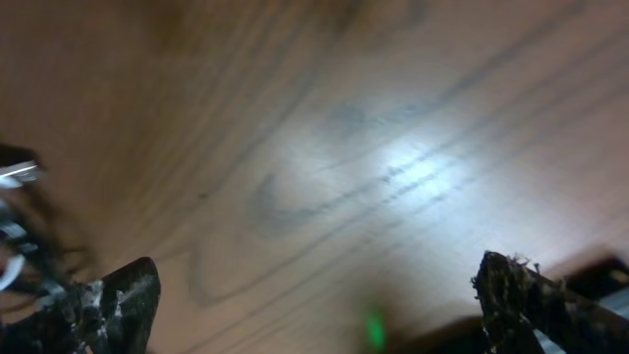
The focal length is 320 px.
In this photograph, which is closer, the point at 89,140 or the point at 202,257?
the point at 89,140

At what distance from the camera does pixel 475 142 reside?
0.16 metres

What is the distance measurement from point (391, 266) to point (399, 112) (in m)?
0.11

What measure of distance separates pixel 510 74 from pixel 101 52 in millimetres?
183

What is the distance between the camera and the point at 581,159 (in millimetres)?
165

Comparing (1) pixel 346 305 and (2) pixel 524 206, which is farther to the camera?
(1) pixel 346 305

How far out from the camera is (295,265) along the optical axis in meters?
0.21

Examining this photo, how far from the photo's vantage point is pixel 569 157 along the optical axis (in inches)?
6.48

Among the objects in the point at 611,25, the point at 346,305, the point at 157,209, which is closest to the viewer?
the point at 611,25

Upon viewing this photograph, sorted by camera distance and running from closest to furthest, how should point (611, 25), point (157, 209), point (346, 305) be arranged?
point (611, 25) < point (157, 209) < point (346, 305)

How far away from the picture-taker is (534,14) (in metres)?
0.13

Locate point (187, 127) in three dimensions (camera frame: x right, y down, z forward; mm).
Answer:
(-62, -24, 159)

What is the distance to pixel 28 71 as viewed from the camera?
0.14 metres

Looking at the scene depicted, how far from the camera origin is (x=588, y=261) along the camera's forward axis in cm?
20.3

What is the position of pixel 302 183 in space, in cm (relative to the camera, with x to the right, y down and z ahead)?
(-0.5, 0.4, 17.5)

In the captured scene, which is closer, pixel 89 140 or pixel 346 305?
pixel 89 140

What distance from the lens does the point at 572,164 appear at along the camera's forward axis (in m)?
0.17

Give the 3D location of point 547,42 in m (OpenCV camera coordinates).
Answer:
(0.101, -0.057, 0.135)

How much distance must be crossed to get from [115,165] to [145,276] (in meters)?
0.11

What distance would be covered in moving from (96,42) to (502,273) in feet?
0.57

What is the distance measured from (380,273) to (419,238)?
0.04 meters

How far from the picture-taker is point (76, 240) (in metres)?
0.20

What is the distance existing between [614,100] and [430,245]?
0.378 ft
